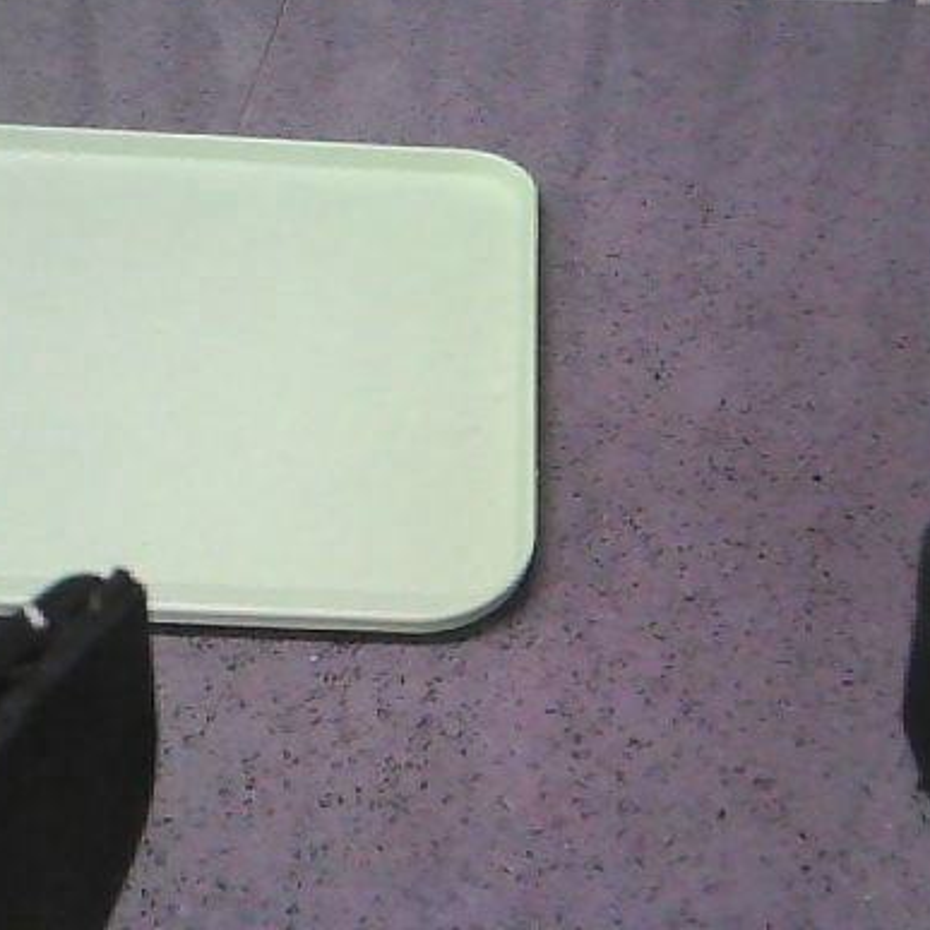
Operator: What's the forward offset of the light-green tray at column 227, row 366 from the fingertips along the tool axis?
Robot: Approx. 0.294 metres.
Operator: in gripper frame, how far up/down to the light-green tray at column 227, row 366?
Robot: The gripper should go 0.092 metres down.
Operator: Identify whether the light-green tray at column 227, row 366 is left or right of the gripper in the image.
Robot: It's left for the light-green tray at column 227, row 366.
